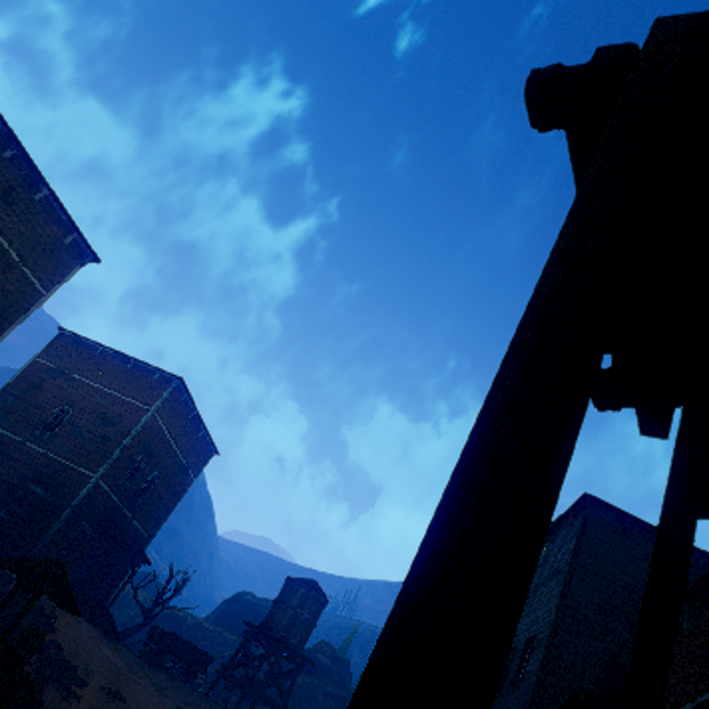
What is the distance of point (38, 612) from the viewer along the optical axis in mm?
22691

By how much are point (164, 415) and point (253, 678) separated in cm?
1407

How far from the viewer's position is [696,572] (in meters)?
18.6

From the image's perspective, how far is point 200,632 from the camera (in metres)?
53.3

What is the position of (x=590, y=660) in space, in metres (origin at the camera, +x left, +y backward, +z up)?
(-6.44, -17.25, -8.17)

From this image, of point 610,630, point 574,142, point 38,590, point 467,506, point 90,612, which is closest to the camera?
point 467,506

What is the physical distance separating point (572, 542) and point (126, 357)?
25.9m

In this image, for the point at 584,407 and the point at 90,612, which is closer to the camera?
the point at 584,407

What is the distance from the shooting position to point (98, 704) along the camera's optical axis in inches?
758

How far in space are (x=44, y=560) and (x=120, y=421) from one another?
68.6 ft

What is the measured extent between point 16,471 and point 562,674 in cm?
2660

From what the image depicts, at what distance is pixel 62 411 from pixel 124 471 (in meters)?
4.58

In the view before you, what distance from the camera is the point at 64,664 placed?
2066 cm

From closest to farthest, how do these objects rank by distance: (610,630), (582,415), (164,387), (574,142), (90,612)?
(582,415)
(574,142)
(610,630)
(90,612)
(164,387)

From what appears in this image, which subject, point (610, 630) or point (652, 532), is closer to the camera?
point (610, 630)

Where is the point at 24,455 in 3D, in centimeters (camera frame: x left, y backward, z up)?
(1560, -3315, -467)

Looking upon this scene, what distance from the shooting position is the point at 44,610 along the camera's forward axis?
23.0 metres

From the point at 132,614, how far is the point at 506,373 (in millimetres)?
58311

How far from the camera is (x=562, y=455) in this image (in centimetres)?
122

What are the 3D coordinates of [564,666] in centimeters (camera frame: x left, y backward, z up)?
(-568, -1713, -823)

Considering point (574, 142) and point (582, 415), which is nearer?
point (582, 415)

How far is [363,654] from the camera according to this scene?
79.7 m

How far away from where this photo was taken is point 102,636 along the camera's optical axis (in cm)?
2727
